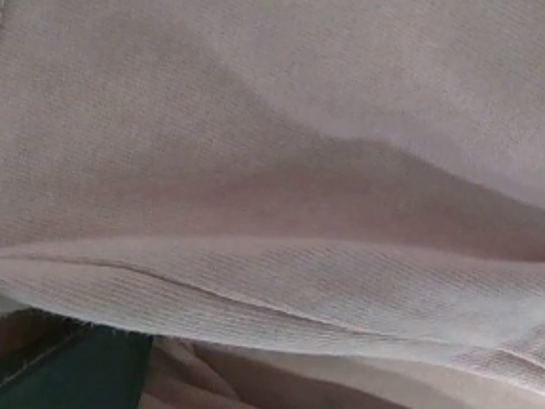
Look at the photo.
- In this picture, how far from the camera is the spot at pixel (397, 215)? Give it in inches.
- The camera is separated from the spot at pixel (397, 215) by 5.2in.
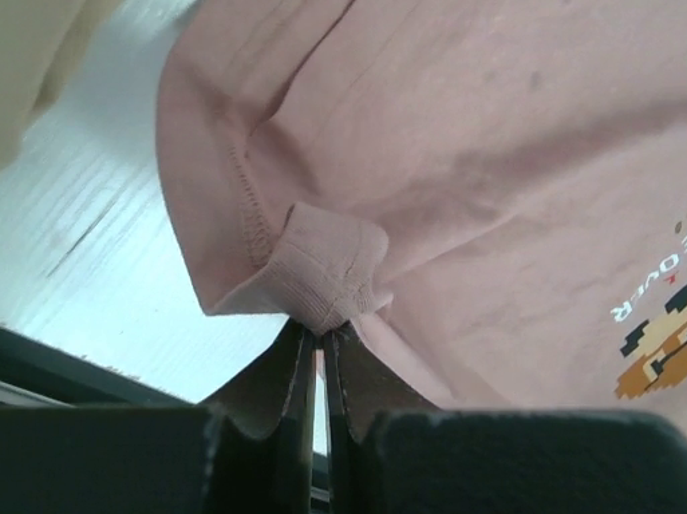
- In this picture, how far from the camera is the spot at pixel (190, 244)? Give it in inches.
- The camera is separated from the spot at pixel (190, 244) by 6.4in.
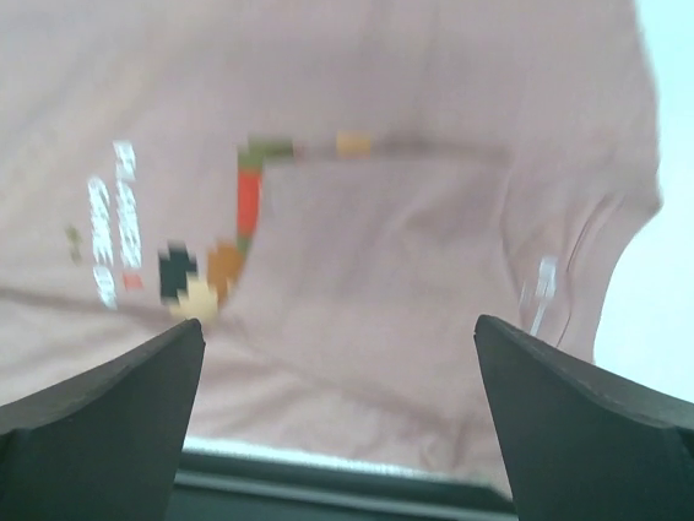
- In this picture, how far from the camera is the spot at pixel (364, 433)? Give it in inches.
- The camera is separated from the spot at pixel (364, 433) by 13.3in.
